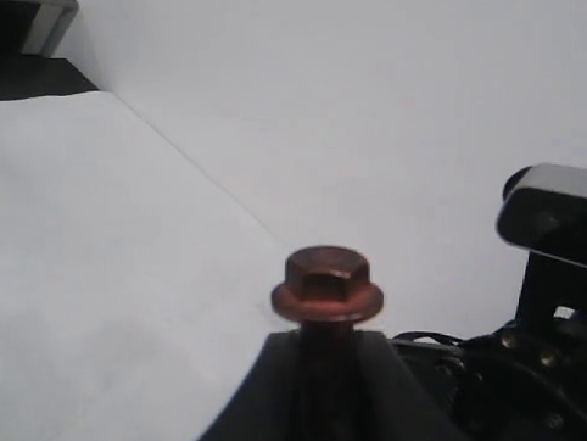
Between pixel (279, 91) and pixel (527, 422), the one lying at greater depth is pixel (279, 91).
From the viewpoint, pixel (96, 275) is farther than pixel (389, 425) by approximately 16.1 inches.
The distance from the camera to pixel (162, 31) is 26.7 inches.
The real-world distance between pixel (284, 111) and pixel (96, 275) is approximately 10.8 inches.
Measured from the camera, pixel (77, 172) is 22.5 inches away.
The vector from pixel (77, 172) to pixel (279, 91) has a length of 8.8 inches.
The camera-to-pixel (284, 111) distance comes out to 25.8 inches.
